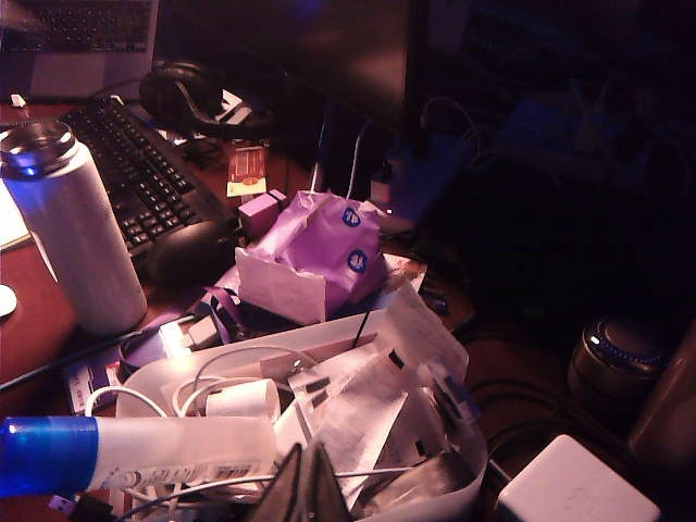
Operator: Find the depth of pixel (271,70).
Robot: About 86 centimeters.
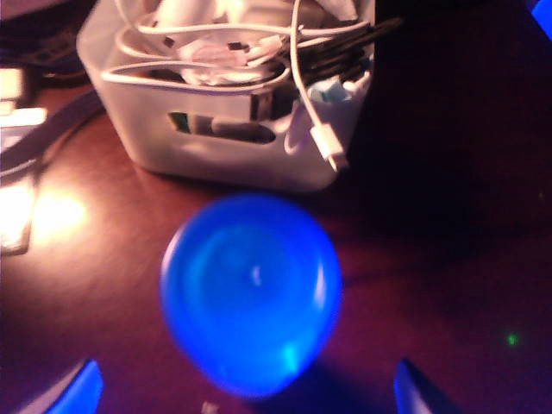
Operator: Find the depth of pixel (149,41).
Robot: About 22 centimeters.
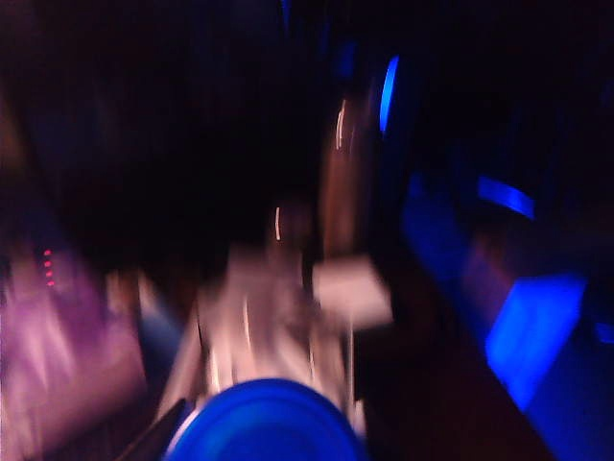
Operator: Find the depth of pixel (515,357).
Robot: About 63 centimeters.
